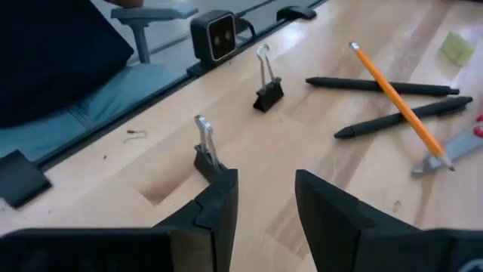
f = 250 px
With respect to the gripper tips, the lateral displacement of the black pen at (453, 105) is 0.180 metres to the right.
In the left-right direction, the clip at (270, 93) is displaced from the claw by 0.015 metres to the right.
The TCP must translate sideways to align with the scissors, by 0.160 metres to the right.
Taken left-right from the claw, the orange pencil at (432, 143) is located 0.128 metres to the right.
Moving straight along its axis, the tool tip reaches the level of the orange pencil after 0.069 metres.
